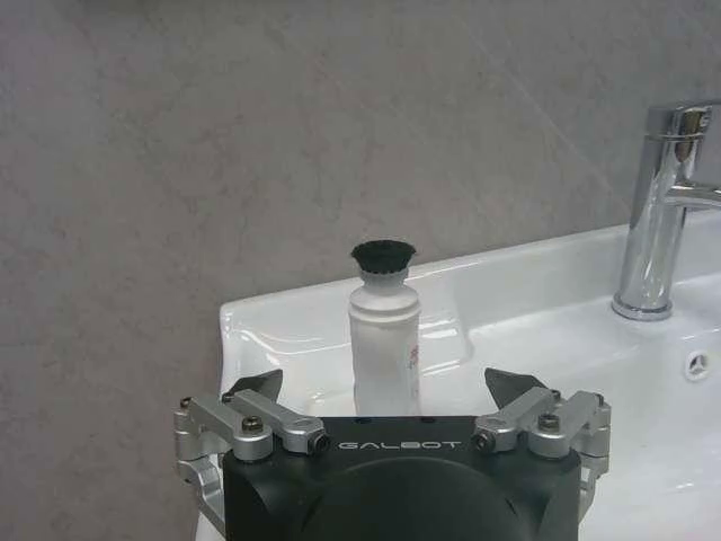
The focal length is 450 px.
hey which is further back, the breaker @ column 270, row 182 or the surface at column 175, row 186 I don't see any breaker in this image.
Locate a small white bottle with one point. column 383, row 337
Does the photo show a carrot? No.
